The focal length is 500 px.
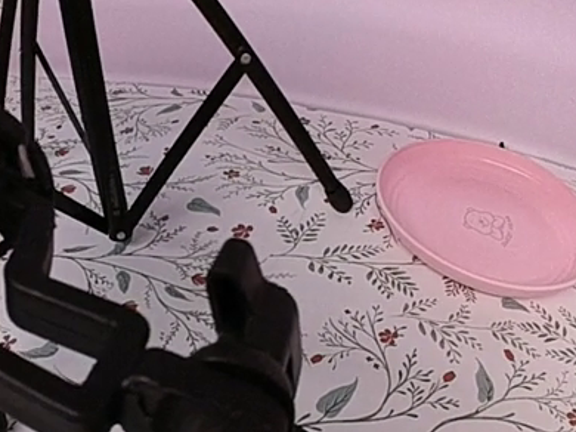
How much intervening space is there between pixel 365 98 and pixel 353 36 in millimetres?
75

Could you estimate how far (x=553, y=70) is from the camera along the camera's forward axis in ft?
1.601

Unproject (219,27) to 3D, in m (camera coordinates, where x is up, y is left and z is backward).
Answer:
(0.116, 0.039, -0.293)

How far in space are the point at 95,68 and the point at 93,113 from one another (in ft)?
0.097

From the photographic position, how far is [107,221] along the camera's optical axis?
1.142 ft

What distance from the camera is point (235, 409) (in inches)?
2.68

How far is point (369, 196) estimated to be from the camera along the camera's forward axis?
435 mm

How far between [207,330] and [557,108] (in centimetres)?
45.4

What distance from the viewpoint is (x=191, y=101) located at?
0.572 metres

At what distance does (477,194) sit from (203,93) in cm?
33.6

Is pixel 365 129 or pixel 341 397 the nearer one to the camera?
pixel 341 397

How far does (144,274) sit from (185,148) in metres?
0.095

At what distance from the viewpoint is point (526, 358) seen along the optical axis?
0.999 ft

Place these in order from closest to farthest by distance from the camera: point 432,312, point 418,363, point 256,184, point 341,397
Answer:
point 341,397, point 418,363, point 432,312, point 256,184

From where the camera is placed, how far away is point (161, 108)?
0.558 metres

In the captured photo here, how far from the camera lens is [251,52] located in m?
0.309

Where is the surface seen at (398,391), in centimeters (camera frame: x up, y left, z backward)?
(-10.2, -6.7, -28.3)

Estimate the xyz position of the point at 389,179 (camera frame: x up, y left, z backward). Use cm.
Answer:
(3.1, -8.6, -42.4)

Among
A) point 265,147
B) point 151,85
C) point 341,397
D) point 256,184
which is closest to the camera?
point 341,397

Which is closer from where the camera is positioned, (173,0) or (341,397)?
(341,397)

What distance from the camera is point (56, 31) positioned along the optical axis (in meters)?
0.627

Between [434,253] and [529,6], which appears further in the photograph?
[529,6]

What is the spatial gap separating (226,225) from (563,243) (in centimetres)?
28.5
